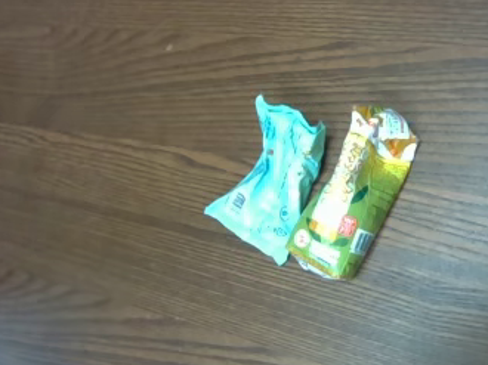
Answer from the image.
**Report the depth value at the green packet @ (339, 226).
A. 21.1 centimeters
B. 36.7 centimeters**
B

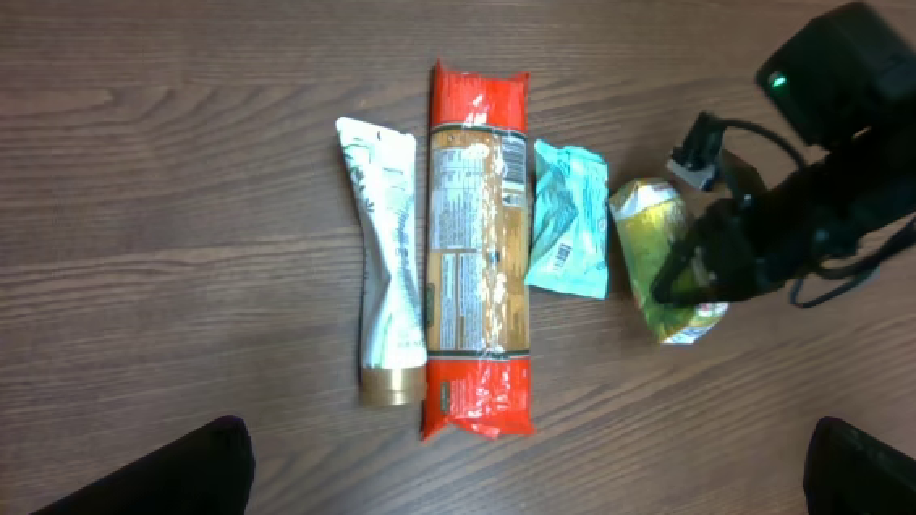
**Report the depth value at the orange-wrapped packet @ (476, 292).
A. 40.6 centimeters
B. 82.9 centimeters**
A

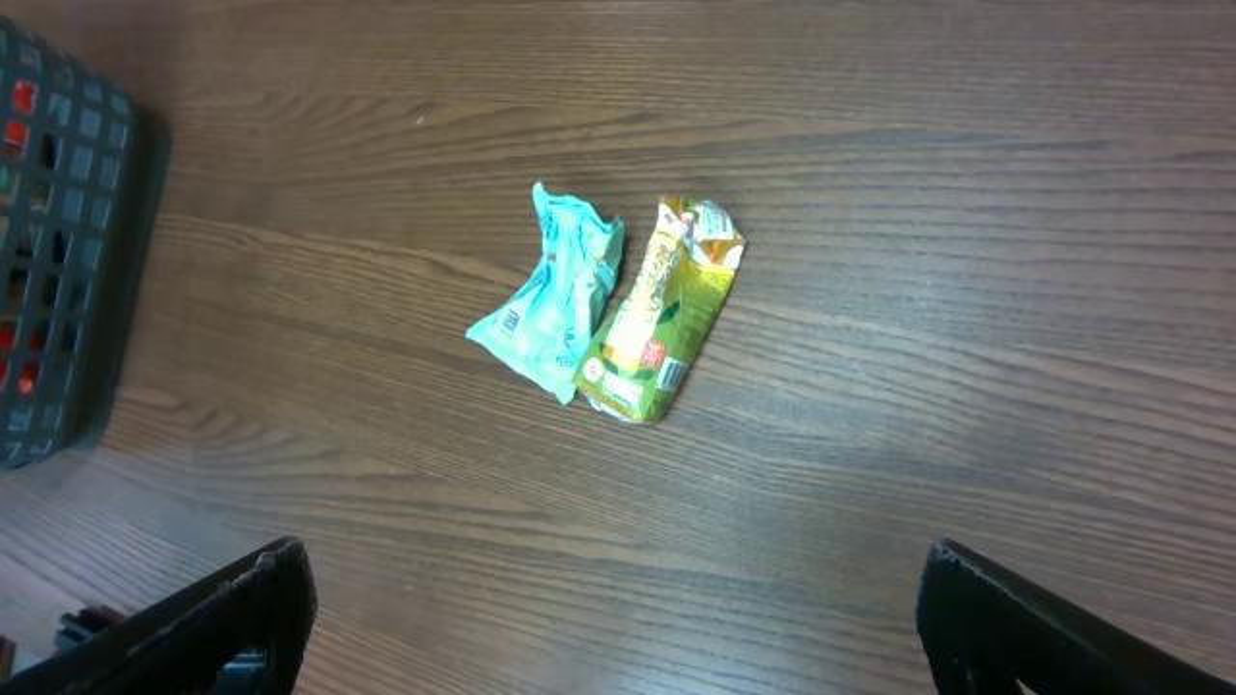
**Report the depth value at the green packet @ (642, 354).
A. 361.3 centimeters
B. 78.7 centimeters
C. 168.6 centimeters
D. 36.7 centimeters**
D

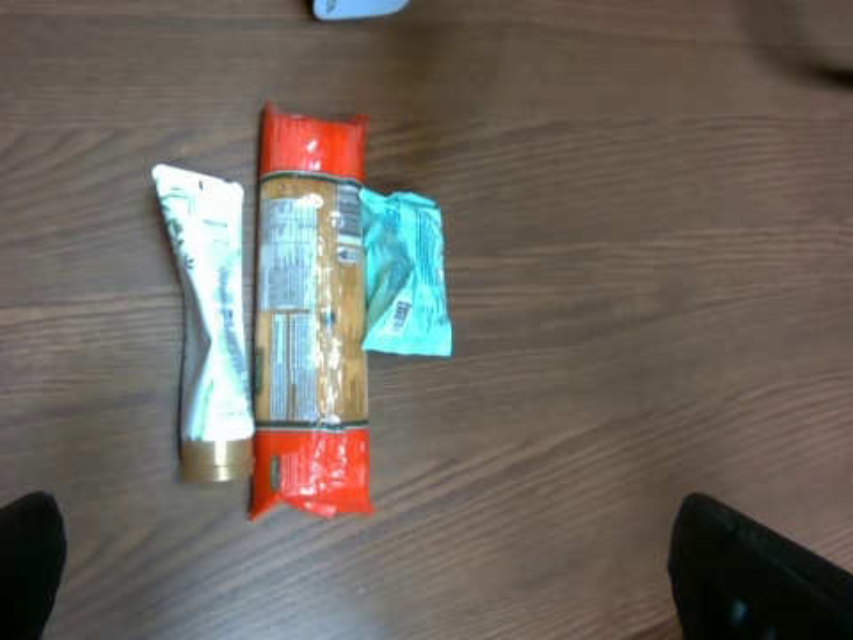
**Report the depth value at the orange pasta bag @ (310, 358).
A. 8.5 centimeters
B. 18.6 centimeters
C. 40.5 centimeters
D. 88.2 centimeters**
C

